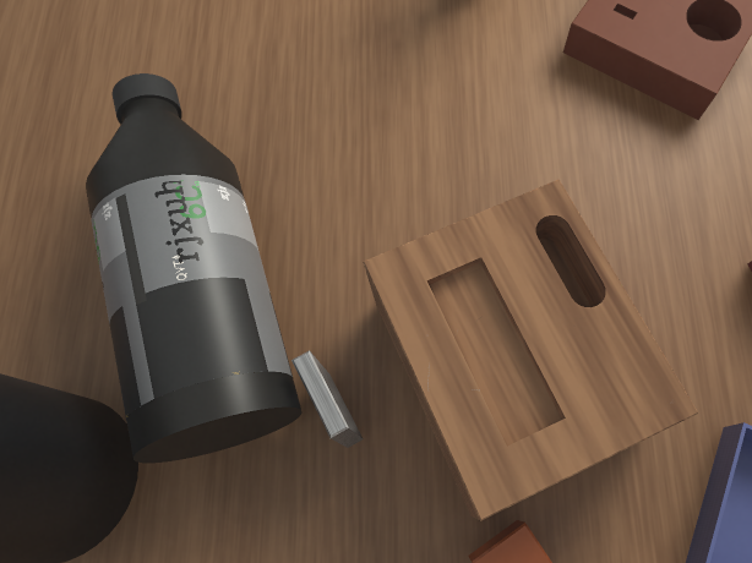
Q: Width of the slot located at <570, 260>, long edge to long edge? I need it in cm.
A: 1.5
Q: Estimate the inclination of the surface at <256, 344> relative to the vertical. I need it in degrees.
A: 36
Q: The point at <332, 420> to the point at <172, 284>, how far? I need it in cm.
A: 8.2
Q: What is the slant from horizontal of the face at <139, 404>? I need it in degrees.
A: 35
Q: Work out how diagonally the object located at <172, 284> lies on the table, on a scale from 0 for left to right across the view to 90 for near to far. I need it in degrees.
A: 73
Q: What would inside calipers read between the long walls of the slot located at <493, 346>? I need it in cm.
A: 2.4
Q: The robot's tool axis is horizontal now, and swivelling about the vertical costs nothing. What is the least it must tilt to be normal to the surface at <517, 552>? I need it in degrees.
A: 90
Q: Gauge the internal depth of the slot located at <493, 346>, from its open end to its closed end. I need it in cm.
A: 0.6
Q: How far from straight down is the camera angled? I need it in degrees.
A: 21
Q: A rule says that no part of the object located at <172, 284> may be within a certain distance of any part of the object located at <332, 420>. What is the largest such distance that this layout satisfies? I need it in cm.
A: 0.4
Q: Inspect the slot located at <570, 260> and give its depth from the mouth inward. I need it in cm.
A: 2.4
